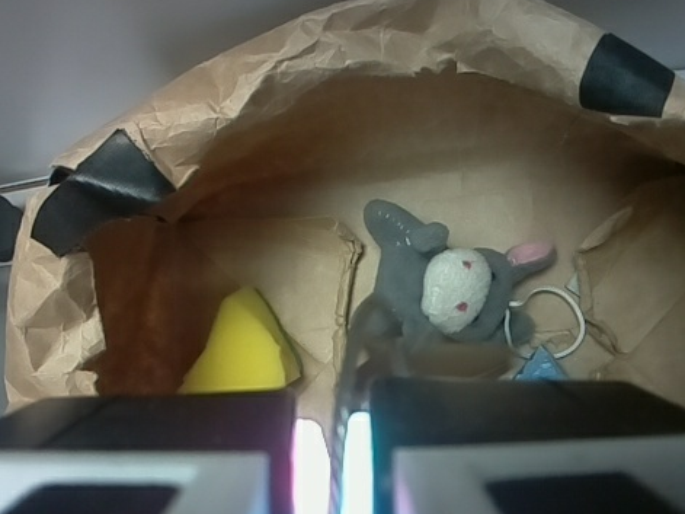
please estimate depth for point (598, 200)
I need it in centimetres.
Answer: Its depth is about 21.3 centimetres.
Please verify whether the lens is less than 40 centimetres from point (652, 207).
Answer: Yes
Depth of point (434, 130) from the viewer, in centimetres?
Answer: I'd estimate 21.8 centimetres.
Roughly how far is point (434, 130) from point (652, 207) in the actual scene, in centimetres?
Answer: They're about 9.9 centimetres apart.
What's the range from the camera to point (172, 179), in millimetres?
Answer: Its depth is about 141 millimetres.
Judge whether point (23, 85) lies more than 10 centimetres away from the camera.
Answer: Yes
